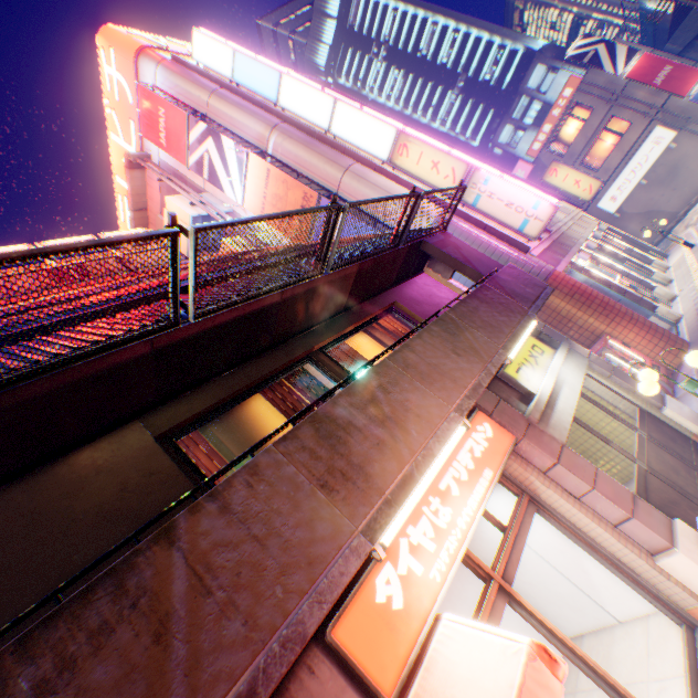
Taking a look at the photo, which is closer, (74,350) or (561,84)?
(74,350)

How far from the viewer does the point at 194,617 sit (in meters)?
2.20

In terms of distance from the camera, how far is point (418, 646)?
10.8 ft

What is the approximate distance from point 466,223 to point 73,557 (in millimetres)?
14017

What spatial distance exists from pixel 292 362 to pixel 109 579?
4.10 m

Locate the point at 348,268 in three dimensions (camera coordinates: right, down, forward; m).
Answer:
(-0.01, -1.48, 6.53)

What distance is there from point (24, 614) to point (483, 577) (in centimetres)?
475

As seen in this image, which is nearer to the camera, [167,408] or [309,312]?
[167,408]

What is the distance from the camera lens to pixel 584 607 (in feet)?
21.2

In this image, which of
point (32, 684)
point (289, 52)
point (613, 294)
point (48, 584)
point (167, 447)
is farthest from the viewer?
point (289, 52)

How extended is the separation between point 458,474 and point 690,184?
1381 inches

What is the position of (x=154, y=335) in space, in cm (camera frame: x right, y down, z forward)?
(-210, -15, 380)

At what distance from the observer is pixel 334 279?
250 inches

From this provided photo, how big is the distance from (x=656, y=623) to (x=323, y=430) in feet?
21.2

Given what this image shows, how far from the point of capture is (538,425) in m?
5.99

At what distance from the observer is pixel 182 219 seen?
18397 millimetres

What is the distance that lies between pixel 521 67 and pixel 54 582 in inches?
2749

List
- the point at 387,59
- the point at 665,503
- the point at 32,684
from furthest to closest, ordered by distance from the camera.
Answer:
the point at 387,59 > the point at 665,503 > the point at 32,684

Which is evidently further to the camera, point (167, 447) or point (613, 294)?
point (613, 294)

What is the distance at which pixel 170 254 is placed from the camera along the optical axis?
11.3 feet

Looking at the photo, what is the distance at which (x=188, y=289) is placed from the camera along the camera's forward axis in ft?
25.6

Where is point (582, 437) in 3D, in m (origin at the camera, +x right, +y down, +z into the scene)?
(6.00, 2.29, 9.07)

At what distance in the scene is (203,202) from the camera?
18.7 m
